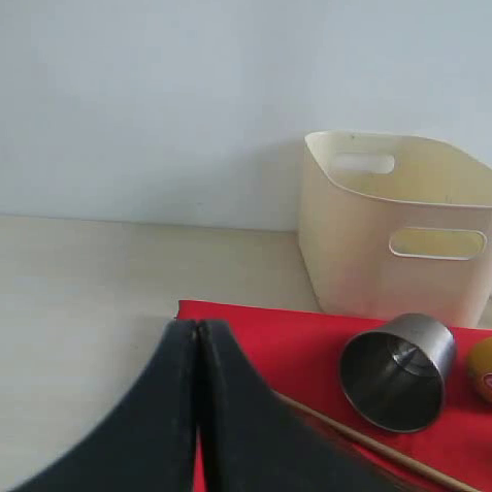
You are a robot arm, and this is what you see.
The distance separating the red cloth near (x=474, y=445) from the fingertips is 328 millimetres.
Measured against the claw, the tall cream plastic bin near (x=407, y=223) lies right.
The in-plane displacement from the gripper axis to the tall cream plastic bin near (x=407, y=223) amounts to 178 millimetres right and 80 millimetres down.
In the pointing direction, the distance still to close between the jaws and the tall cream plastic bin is 300 millimetres.
